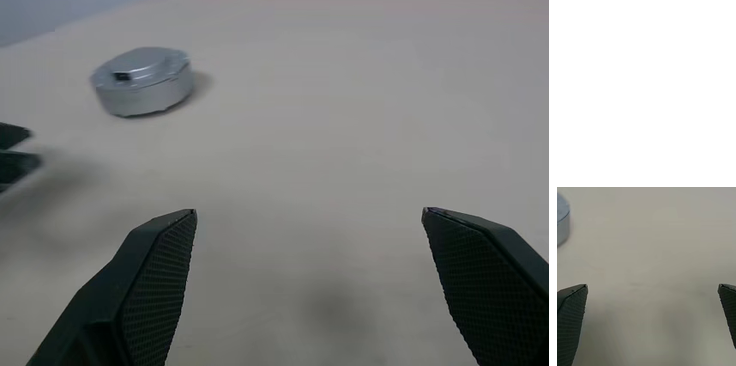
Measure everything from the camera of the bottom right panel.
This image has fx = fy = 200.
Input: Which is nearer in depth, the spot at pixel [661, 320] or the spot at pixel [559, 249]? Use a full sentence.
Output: Between the spot at pixel [559, 249] and the spot at pixel [661, 320], the nearer to the camera turns out to be the spot at pixel [661, 320].
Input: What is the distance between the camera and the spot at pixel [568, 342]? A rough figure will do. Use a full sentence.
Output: From where the picture was taken, the spot at pixel [568, 342] is about 7cm away.
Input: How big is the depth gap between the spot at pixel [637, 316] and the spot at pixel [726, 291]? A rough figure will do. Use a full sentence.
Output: The range offset of the spot at pixel [637, 316] beyond the spot at pixel [726, 291] is 5cm.
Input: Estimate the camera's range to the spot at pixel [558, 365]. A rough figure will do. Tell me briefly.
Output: The scene depth at the spot at pixel [558, 365] is 6cm.
